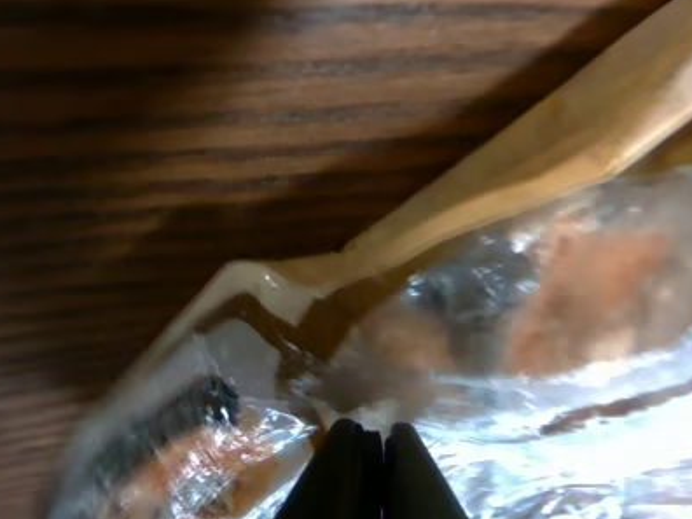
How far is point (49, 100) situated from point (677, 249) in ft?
0.270

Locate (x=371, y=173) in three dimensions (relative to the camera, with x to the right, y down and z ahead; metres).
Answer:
(0.003, -0.011, 0.074)

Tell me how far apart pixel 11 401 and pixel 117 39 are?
0.059 metres

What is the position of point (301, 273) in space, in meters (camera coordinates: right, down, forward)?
(-0.006, 0.002, 0.079)

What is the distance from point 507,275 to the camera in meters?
0.078

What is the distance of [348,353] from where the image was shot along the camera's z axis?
82 mm

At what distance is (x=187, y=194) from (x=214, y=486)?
5.0cm

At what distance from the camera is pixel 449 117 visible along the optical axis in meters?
0.071

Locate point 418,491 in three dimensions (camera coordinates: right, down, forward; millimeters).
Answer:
(9, 28, 68)

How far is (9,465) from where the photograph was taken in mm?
97

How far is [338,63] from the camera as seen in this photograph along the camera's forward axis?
6.3 cm

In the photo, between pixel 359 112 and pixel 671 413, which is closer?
pixel 359 112

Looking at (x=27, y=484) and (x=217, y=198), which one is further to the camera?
(x=27, y=484)

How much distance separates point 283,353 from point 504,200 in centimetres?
3.7

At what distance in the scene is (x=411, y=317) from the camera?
8.0 centimetres

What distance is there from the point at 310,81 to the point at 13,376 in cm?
6.0

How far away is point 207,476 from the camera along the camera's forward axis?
91 millimetres

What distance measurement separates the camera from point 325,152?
0.070m

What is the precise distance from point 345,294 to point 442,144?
0.024 meters

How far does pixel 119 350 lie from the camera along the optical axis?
8.5 centimetres

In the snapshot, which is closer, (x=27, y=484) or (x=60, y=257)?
(x=60, y=257)
